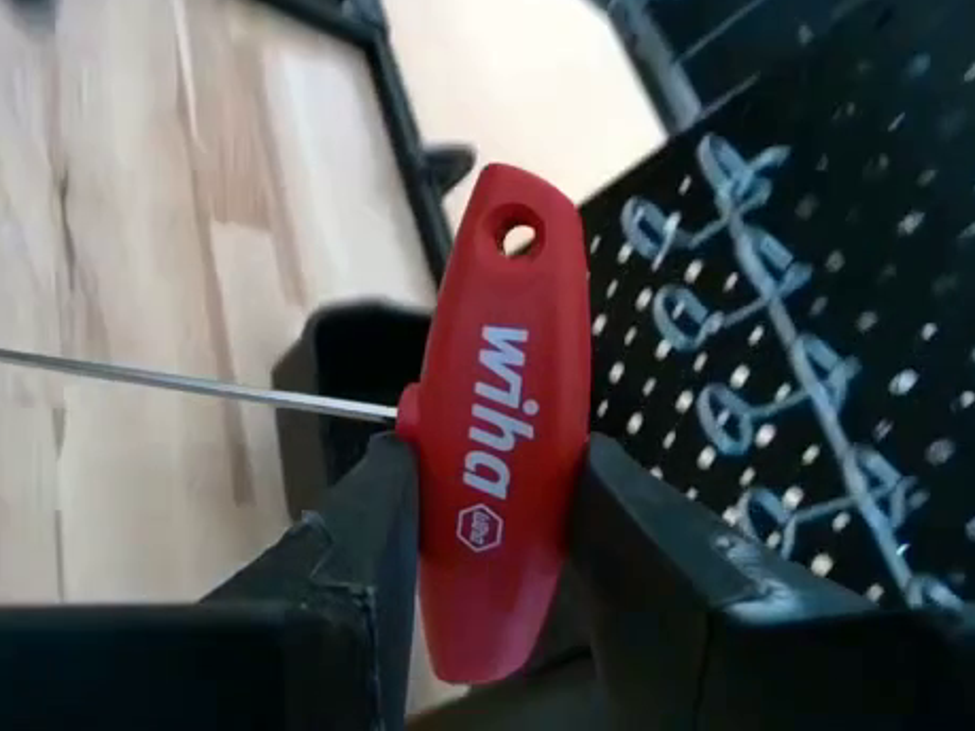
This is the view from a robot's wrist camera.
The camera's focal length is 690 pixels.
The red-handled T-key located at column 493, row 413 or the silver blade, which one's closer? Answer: the red-handled T-key
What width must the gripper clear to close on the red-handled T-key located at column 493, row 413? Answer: ~27 millimeters
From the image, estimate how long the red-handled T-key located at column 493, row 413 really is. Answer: ~76 millimeters
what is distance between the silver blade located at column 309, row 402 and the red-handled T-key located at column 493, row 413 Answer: ~214 millimeters
